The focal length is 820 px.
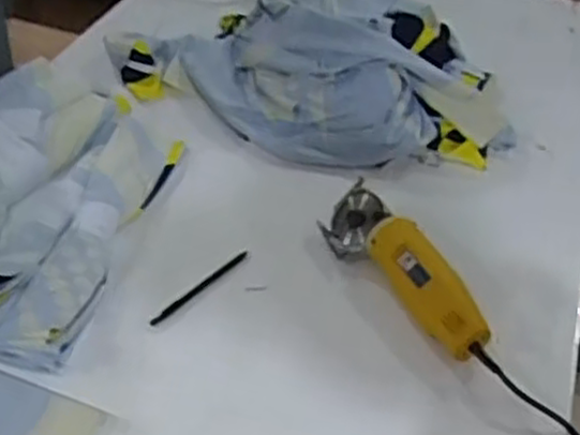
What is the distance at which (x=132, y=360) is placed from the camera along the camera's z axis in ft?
2.631

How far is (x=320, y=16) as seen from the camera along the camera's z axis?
3.513 feet

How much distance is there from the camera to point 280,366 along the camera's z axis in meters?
0.805

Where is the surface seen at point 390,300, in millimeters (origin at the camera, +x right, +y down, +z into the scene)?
(105, 86, 853)

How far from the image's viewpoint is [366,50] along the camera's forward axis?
1.033 metres

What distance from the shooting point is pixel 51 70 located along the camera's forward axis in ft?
3.593

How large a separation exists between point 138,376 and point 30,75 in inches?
18.66

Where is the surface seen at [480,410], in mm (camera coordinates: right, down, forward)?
(174, 176, 751)

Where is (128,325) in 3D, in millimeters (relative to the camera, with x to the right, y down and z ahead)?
(-165, 110, 843)

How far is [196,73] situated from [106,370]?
0.517 m

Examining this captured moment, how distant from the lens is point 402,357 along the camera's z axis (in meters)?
0.800

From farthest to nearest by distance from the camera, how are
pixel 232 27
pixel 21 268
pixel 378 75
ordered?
pixel 232 27 → pixel 378 75 → pixel 21 268

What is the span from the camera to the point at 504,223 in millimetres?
995

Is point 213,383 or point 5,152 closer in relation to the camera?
point 213,383

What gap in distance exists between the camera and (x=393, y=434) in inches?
29.51

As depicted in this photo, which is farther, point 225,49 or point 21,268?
point 225,49

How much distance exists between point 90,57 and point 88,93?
81mm

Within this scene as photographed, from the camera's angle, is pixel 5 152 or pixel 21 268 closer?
pixel 21 268

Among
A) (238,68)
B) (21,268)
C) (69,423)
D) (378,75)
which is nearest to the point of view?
(69,423)

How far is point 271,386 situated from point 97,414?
0.534 feet

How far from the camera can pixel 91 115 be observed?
1088 millimetres

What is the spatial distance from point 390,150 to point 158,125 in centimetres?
30.2

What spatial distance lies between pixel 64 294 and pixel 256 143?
1.127 feet
